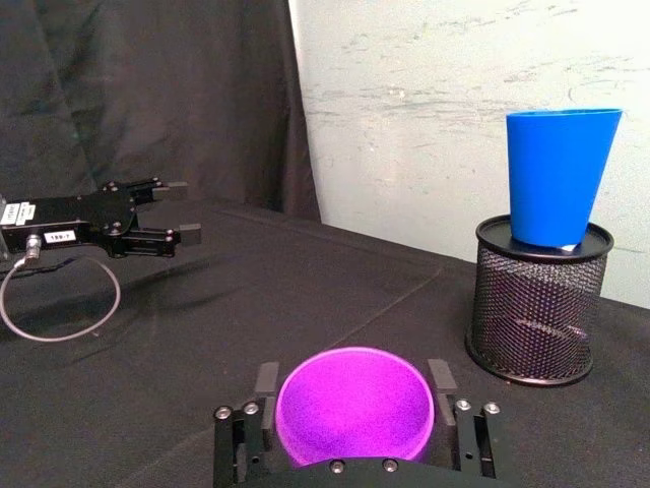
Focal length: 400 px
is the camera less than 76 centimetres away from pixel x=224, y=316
yes
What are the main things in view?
Two cups, a mesh holder, two robot grippers, a cable, dark cloth
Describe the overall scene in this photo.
A gripper at the bottom of the view holds a purple cup above a surface covered in dark cloth. On the right, a blue cup rests on top of a black mesh container in front of a scuffed white wall. Another black gripper with a grey cable reaches in from the left, in front of a dark curtain.
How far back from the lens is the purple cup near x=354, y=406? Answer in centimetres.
roughly 16.7 centimetres
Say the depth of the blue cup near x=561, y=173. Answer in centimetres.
roughly 23.4 centimetres
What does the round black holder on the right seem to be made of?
It seems to be made of metal mesh.
